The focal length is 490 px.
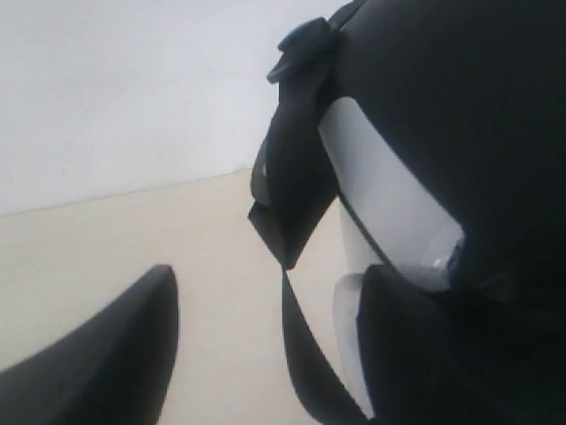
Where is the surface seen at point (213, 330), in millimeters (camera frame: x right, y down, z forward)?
(-68, 115, 485)

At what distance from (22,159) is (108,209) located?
11.5 centimetres

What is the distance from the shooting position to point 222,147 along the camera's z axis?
620 mm

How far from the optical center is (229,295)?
1.703ft

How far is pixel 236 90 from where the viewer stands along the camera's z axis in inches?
22.74

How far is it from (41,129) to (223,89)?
0.651 feet

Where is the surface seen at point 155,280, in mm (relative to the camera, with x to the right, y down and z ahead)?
(-27, 14, 105)

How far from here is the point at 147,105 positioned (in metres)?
0.541

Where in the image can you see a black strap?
[299, 346]

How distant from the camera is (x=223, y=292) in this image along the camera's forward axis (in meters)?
0.522

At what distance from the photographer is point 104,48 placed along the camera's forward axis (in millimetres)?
485

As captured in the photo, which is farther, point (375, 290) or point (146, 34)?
point (146, 34)

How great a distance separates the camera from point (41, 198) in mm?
554

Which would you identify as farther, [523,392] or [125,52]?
[125,52]

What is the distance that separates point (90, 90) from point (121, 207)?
0.157m

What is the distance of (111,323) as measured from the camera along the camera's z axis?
0.282 feet

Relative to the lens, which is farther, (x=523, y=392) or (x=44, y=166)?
(x=44, y=166)

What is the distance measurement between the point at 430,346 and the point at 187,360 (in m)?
0.408
